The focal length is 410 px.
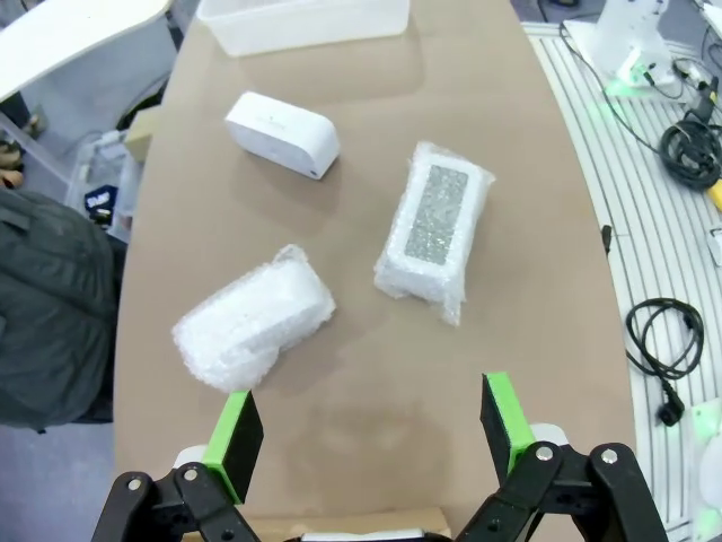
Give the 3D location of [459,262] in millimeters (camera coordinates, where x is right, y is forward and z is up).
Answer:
(89, 377, 14)

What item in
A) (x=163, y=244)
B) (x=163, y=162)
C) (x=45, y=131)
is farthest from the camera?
(x=45, y=131)

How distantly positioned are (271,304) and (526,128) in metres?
0.391

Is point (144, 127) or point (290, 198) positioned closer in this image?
point (290, 198)

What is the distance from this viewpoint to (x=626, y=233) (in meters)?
0.569

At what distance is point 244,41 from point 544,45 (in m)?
0.613

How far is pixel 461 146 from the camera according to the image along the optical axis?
0.486m

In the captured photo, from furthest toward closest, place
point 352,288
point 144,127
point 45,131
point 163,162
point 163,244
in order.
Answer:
point 45,131, point 144,127, point 163,162, point 163,244, point 352,288

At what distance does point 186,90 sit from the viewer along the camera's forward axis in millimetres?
569

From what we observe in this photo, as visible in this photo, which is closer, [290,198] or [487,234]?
[487,234]

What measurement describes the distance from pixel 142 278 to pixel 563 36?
3.089 feet

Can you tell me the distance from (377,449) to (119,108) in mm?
2311

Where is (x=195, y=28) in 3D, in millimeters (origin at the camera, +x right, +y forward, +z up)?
(-320, 630, 471)

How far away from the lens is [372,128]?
506mm

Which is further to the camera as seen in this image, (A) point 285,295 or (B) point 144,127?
(B) point 144,127

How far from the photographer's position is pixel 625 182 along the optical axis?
0.598 meters

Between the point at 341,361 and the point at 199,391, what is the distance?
163mm

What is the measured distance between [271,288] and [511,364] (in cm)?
25.0

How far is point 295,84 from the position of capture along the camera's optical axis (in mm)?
545

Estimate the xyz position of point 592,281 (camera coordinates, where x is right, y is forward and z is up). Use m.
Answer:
(0.258, 0.415, -0.005)

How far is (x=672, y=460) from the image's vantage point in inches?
17.61

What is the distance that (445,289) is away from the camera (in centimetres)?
37.4

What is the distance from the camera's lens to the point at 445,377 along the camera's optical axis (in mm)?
399
